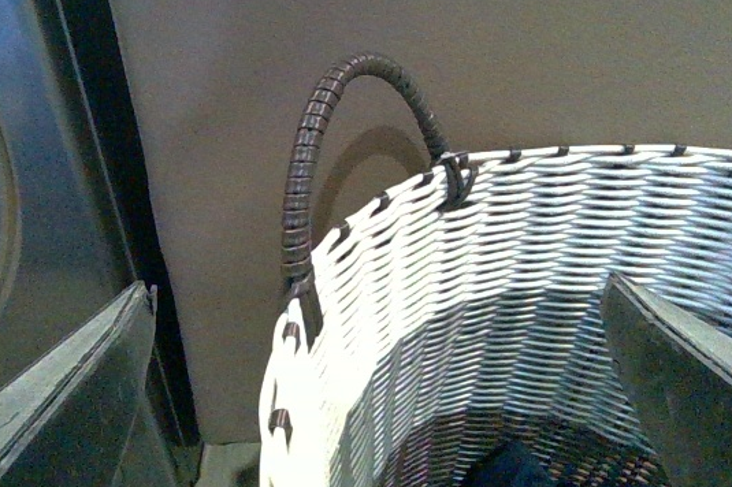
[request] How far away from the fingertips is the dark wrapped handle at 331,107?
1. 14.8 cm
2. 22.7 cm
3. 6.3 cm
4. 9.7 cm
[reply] 1
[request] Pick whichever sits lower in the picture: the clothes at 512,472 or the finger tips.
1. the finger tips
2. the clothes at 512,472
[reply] 2
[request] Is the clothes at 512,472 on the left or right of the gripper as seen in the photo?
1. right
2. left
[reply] 1
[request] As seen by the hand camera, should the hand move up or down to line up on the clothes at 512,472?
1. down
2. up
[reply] 1
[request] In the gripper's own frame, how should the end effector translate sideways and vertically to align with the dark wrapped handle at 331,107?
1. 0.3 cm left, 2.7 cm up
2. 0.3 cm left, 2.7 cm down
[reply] 2
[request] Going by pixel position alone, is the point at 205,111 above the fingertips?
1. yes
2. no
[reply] 1
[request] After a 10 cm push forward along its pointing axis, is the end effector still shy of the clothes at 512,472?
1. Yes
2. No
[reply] 1
